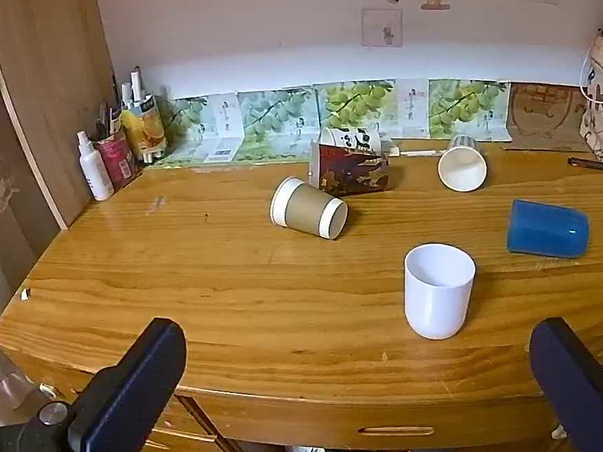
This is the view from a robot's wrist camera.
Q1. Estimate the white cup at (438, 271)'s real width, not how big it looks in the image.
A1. approx. 6.1 cm

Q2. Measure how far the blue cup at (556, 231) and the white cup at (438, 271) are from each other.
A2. approx. 17.5 cm

